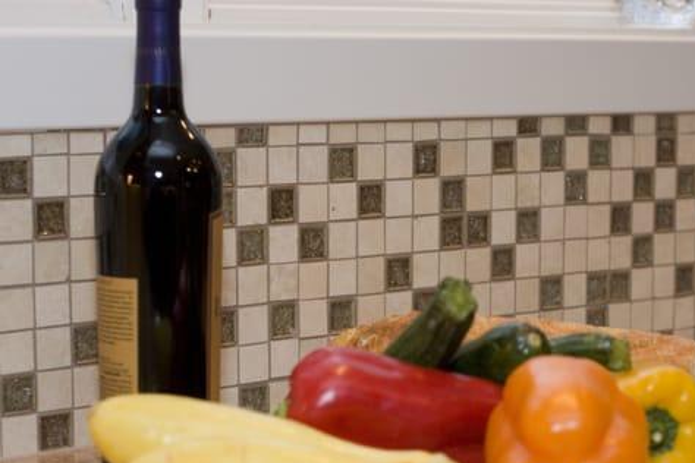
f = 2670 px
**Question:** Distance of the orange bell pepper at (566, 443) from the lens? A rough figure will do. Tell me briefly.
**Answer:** Its depth is about 1.4 meters.

